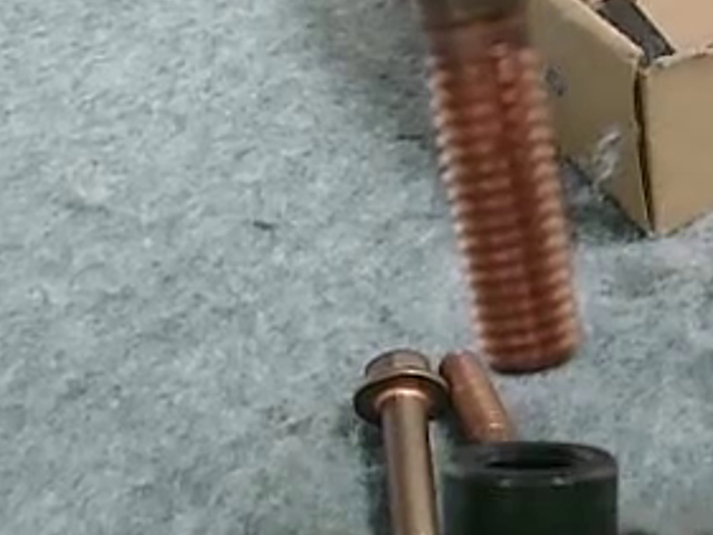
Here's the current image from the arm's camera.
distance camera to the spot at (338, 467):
244 mm
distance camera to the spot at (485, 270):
99 mm
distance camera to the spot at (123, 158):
353 mm
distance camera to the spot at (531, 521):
120 mm
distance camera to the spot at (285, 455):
251 mm
